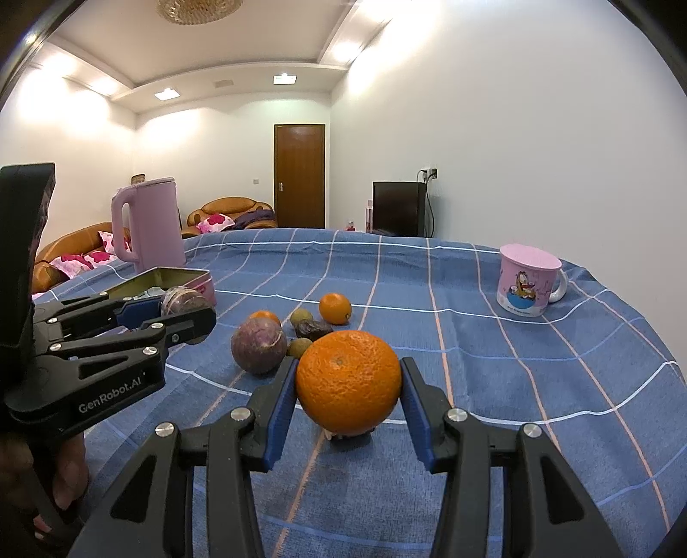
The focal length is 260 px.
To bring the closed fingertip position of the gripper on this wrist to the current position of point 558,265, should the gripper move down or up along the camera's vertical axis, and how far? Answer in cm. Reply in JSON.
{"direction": "up", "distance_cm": 7.8}

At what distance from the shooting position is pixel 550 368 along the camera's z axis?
0.677 ft

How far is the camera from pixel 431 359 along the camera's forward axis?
235 mm

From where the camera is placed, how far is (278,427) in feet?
0.252

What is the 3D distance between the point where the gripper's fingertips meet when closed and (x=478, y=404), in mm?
119

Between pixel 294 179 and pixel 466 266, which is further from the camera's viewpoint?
pixel 294 179

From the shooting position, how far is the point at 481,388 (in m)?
0.190

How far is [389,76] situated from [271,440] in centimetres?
277.7

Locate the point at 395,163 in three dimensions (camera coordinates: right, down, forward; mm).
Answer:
(427, -1152, 2076)

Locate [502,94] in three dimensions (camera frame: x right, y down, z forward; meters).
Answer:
(0.779, -1.000, 0.848)

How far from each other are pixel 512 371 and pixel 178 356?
33.4 cm

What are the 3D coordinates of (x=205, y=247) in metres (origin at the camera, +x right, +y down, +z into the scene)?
(-0.343, -0.116, 0.571)

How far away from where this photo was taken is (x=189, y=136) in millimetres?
3274

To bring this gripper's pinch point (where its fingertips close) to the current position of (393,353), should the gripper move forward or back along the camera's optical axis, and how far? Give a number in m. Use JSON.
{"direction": "back", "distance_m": 0.019}

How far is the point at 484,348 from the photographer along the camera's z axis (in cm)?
25.3

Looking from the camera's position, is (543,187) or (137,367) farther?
(543,187)

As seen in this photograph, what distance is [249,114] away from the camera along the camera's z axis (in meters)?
3.483

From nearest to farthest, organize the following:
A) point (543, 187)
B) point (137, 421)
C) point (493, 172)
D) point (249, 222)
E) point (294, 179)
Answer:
1. point (137, 421)
2. point (543, 187)
3. point (493, 172)
4. point (249, 222)
5. point (294, 179)

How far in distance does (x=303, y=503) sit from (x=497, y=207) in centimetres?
139.3

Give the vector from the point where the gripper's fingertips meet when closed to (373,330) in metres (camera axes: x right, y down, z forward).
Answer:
(0.029, 0.002, 0.161)

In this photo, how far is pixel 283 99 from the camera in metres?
3.547

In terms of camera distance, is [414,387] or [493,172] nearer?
[414,387]

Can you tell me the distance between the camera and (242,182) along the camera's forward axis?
3883 mm

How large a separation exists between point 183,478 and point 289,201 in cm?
464.2

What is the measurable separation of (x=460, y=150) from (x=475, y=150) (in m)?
0.145

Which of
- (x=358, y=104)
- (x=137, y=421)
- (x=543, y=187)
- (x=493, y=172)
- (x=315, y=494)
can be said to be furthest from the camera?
(x=358, y=104)

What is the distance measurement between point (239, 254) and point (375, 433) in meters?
0.480
